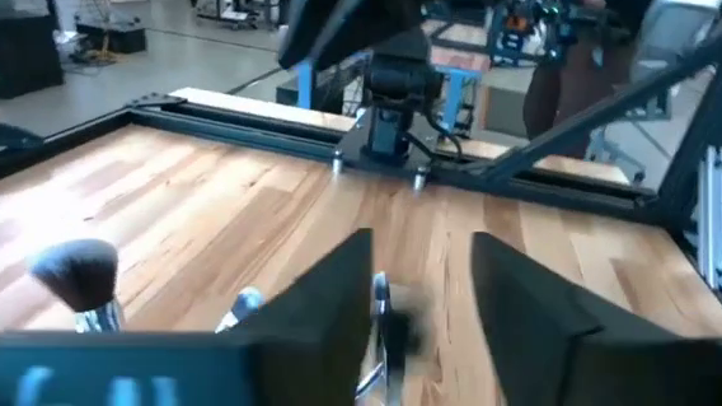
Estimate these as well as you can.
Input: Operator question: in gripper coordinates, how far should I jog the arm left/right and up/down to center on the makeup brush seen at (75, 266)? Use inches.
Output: 4.8 in left, 0.9 in down.
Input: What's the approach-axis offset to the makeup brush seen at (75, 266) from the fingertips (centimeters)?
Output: 2.8 cm.
